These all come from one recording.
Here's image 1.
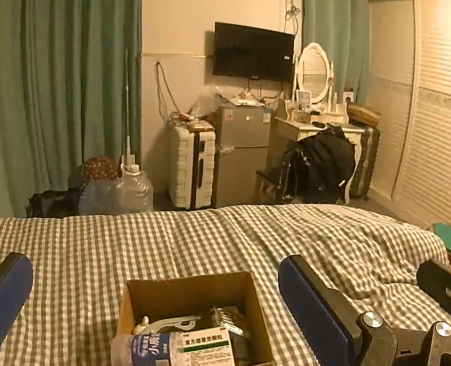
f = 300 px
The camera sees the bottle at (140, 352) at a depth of 1.1 ft.
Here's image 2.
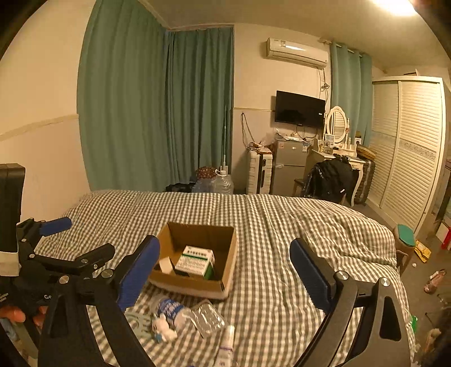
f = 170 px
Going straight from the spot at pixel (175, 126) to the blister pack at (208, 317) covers 8.0 ft.
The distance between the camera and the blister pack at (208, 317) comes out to 1.1 ft.
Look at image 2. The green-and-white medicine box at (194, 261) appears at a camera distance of 1.3 ft.
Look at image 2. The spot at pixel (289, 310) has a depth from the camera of 1.1 ft.
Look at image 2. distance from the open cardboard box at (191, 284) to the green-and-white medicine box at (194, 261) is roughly 0.2 ft
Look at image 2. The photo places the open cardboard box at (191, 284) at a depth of 1.1 ft.
